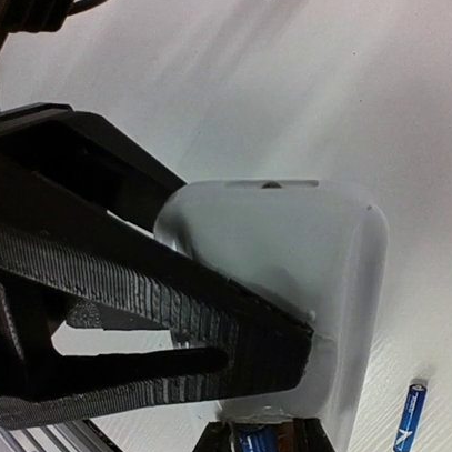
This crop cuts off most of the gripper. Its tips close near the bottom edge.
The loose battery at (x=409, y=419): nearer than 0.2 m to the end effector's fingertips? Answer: Yes
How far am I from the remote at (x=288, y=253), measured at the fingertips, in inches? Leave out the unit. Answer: 2.2
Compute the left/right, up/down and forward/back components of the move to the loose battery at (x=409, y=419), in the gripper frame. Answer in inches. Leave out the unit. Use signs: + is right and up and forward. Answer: [3.3, -3.3, 2.5]
